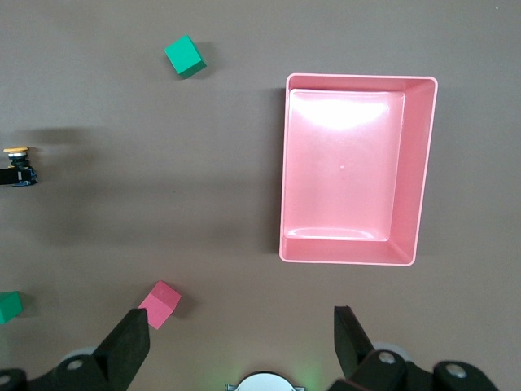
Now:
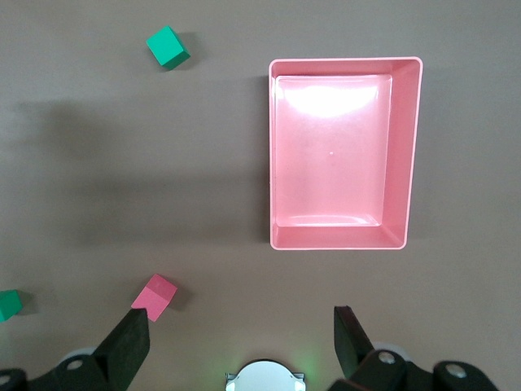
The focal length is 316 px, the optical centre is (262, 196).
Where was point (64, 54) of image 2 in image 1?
[82, 58]
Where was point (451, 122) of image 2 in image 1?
[461, 141]
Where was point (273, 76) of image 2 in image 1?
[289, 89]
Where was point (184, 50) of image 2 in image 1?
[201, 59]
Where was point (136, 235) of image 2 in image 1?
[143, 240]
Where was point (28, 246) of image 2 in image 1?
[32, 247]
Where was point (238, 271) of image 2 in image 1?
[243, 281]
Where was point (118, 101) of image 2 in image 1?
[132, 107]
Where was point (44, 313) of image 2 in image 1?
[44, 316]
